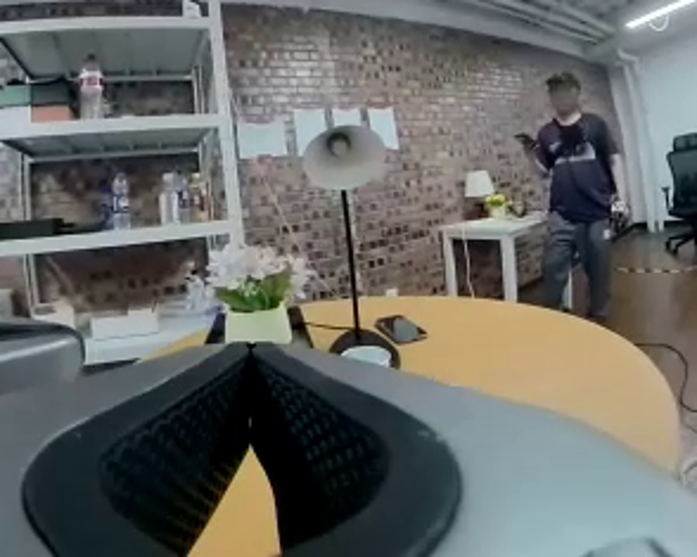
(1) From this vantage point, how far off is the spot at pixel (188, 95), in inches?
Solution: 62.6
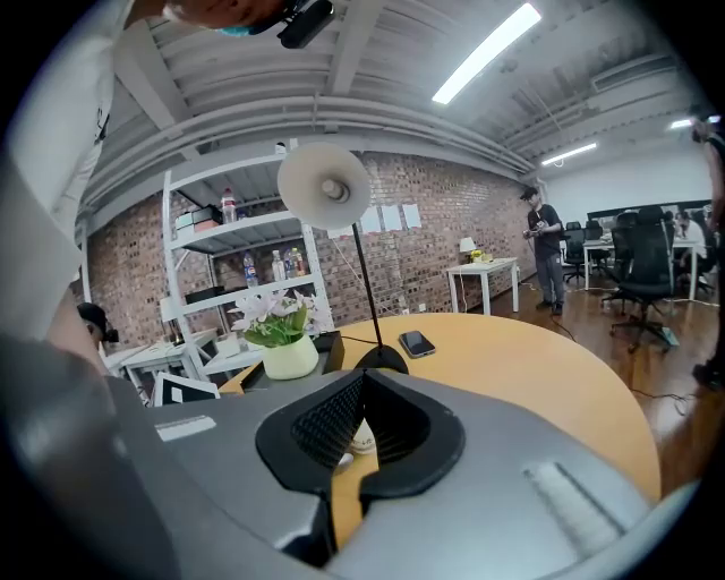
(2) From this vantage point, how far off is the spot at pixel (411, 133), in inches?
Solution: 63.2
